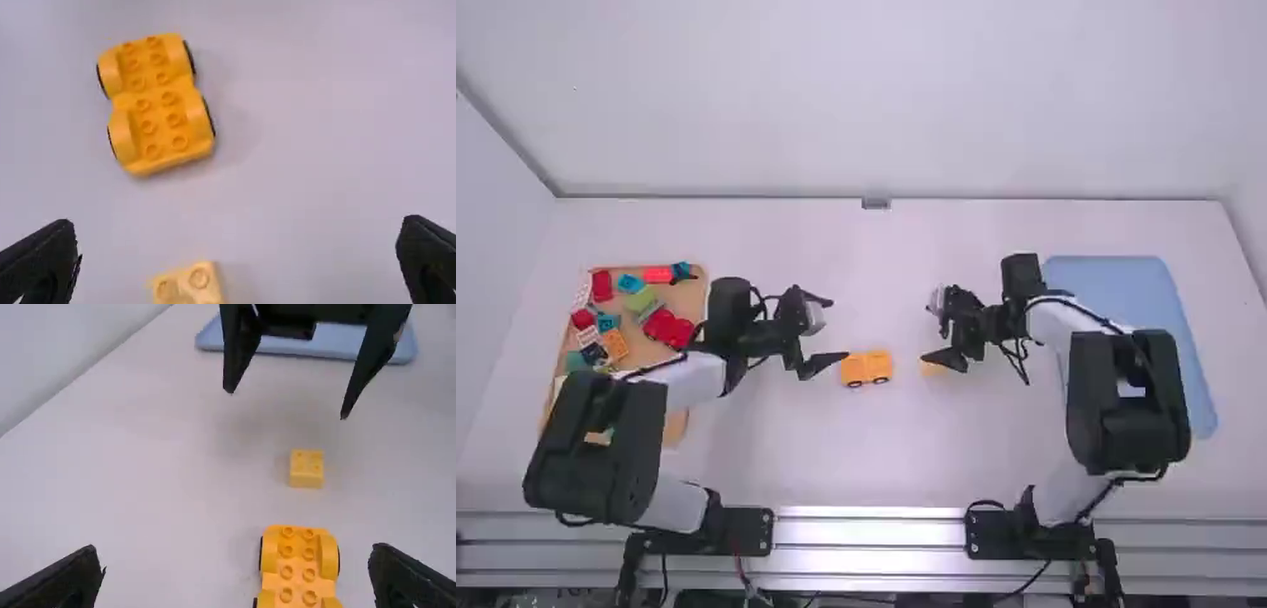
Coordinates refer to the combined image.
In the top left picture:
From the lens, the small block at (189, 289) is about 6.3 in away.
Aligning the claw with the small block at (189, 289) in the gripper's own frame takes 0.9 in left and 2.8 in down.
